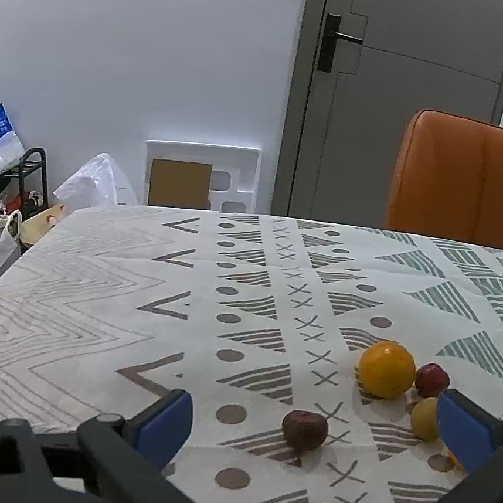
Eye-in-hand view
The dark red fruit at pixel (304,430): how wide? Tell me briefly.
That'd be about 2.6 cm.
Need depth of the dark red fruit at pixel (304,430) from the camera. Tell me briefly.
Maybe 23.8 cm.
